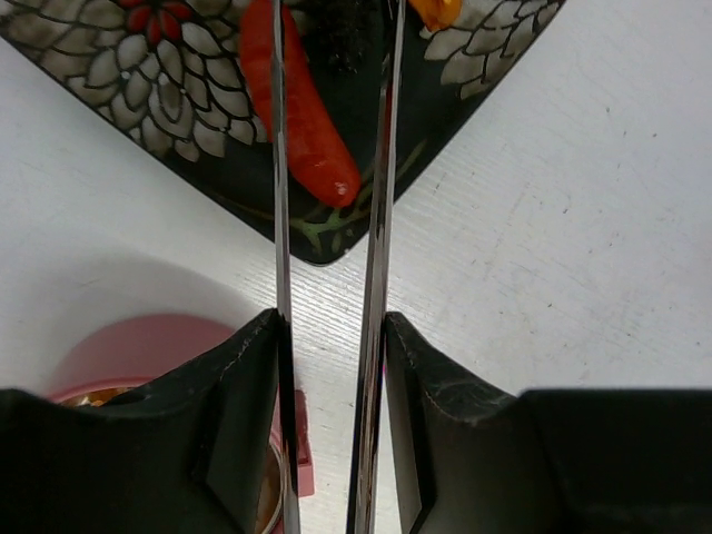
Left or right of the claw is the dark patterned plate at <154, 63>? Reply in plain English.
With the gripper as reference, the dark patterned plate at <154, 63> sits to the left.
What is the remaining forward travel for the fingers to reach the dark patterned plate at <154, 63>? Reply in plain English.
The forward offset of the dark patterned plate at <154, 63> from the gripper's fingertips along the tool axis is 4.4 inches.
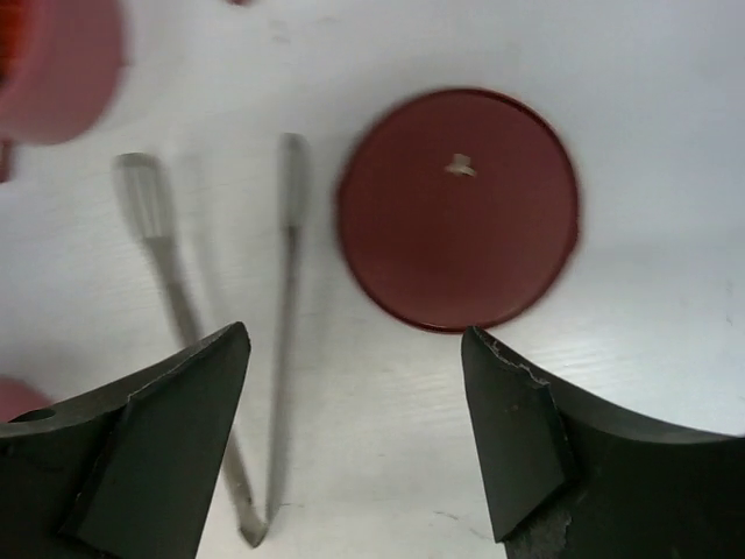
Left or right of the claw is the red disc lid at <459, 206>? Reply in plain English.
With the gripper as reference, the red disc lid at <459, 206> sits to the right.
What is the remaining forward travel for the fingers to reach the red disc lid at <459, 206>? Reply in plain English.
The forward offset of the red disc lid at <459, 206> from the gripper's fingertips along the tool axis is 4.6 inches.
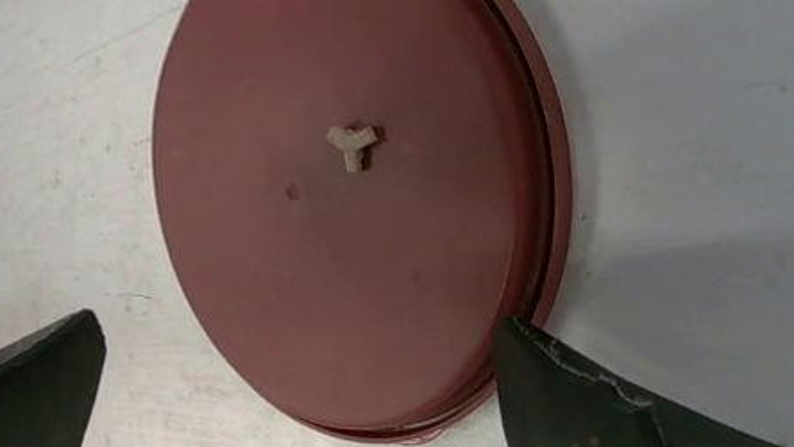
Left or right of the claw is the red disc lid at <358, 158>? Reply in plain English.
With the gripper as reference, the red disc lid at <358, 158> sits to the right.
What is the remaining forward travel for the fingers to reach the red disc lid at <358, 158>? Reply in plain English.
The forward offset of the red disc lid at <358, 158> from the gripper's fingertips along the tool axis is 1.7 inches.
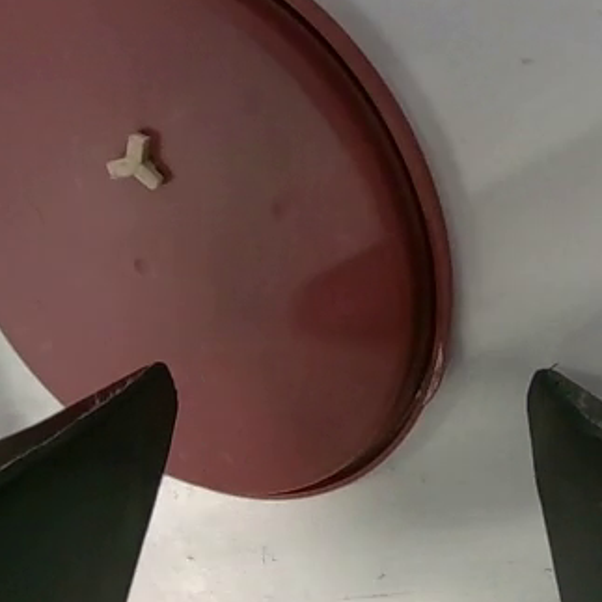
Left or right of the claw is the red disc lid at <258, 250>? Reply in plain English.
With the gripper as reference, the red disc lid at <258, 250> sits to the left.
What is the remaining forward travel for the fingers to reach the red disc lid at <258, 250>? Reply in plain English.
The forward offset of the red disc lid at <258, 250> from the gripper's fingertips along the tool axis is 1.0 inches.
